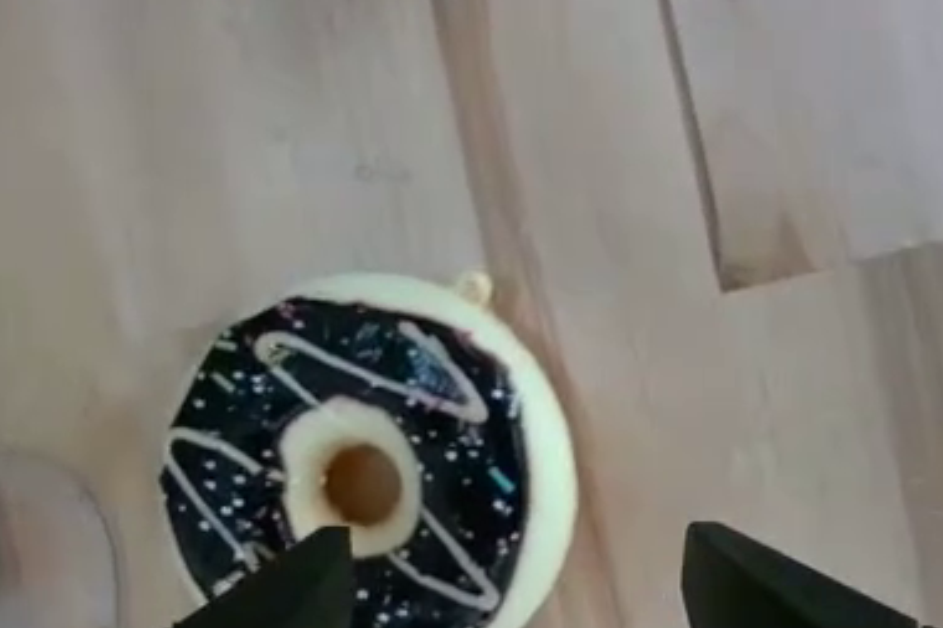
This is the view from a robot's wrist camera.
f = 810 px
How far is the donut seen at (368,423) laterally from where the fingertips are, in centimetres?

2.7 centimetres left

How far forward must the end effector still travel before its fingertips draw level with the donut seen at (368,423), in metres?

approximately 0.043 metres

